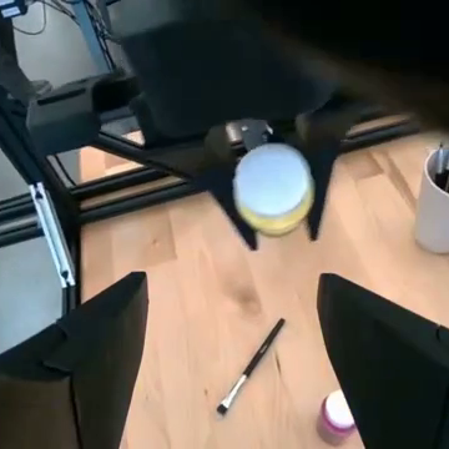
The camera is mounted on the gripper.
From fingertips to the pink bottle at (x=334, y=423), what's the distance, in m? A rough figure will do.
0.29m
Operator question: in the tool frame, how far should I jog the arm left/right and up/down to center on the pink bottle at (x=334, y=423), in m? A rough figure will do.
0.10m right; 0.22m down
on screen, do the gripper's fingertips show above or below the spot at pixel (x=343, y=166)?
below
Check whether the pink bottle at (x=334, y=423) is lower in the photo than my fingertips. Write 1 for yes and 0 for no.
1
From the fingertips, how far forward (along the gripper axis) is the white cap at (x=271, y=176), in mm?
52mm
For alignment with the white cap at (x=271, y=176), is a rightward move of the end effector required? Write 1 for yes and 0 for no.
1
